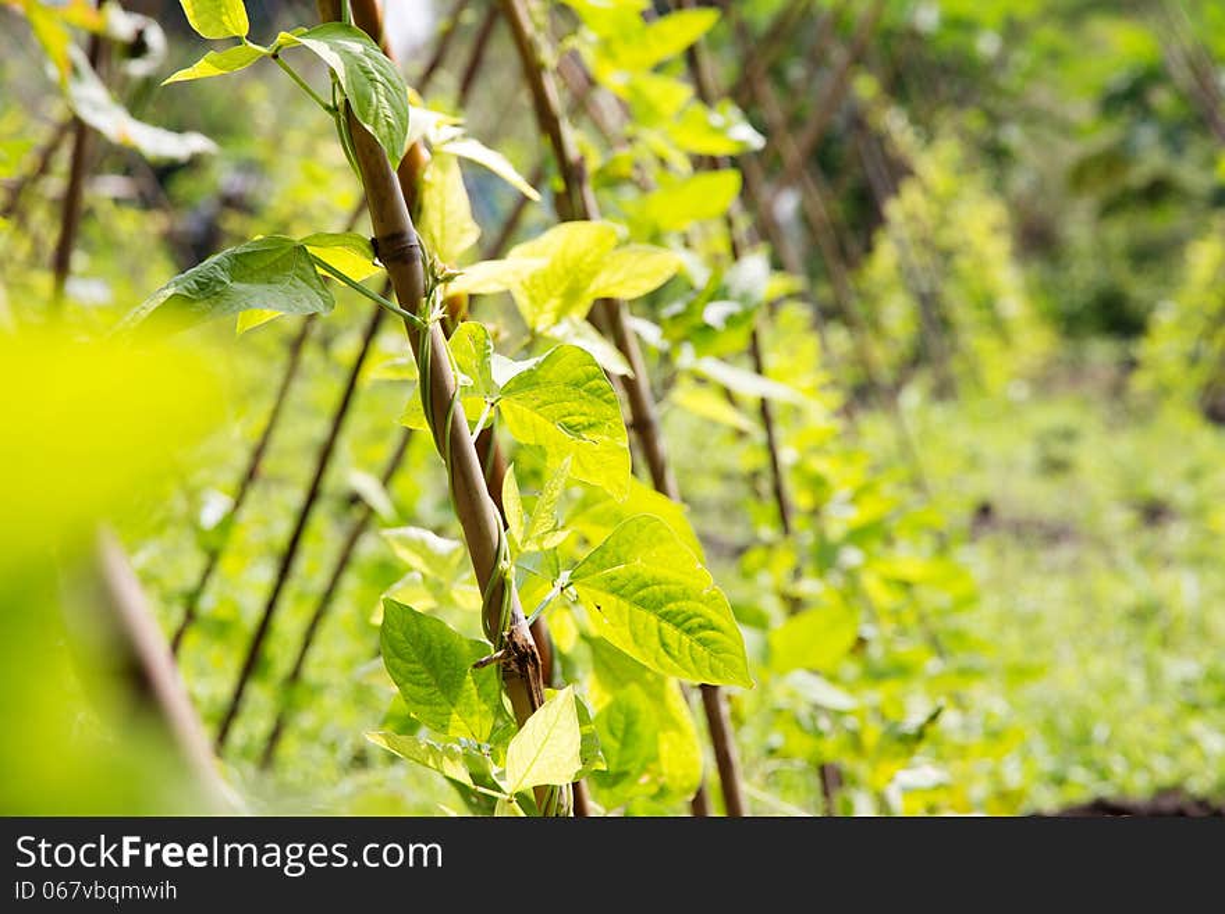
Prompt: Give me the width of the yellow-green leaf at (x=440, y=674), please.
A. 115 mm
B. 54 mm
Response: B

